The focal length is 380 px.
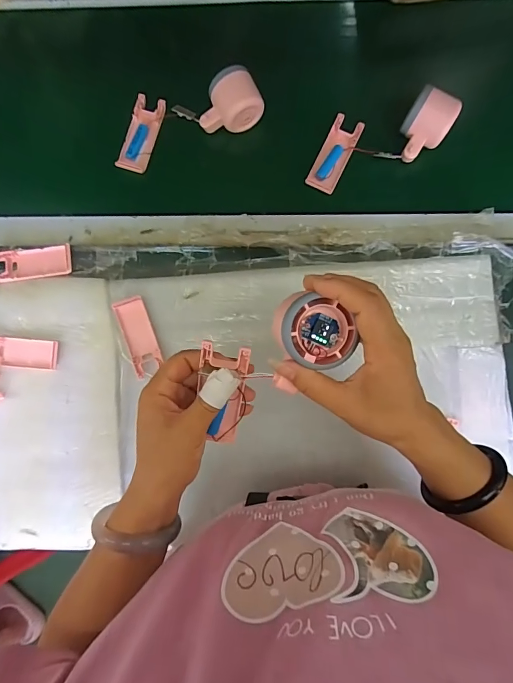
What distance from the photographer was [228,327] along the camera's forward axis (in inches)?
19.89

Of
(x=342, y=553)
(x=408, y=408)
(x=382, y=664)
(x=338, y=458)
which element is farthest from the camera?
(x=338, y=458)

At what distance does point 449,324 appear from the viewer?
0.49 m

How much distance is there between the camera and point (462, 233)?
0.48m

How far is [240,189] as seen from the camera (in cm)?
55.5

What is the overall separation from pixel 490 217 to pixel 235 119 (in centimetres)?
34.5

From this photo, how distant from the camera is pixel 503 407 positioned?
48.2 cm

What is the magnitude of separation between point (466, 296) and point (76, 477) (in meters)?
0.56

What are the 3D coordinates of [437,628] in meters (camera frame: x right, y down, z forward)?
(0.096, 0.153, 0.204)

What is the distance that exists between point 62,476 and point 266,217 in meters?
0.44

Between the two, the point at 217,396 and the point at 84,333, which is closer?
the point at 217,396

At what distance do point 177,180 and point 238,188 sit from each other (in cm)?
8.6

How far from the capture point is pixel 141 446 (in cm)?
30.2

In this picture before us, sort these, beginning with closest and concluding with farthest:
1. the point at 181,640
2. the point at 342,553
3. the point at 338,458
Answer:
the point at 181,640 → the point at 342,553 → the point at 338,458

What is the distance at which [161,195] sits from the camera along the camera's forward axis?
21.37 inches

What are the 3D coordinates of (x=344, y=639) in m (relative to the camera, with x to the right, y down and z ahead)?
(0.047, 0.159, 0.204)

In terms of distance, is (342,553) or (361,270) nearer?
(342,553)

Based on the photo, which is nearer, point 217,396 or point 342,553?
point 342,553

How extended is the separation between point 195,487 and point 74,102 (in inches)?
30.26

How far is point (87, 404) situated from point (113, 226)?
0.24m

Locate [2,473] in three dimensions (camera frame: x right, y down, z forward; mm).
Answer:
(-335, 174, 505)

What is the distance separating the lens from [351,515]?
279 mm

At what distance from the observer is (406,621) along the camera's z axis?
0.690 ft
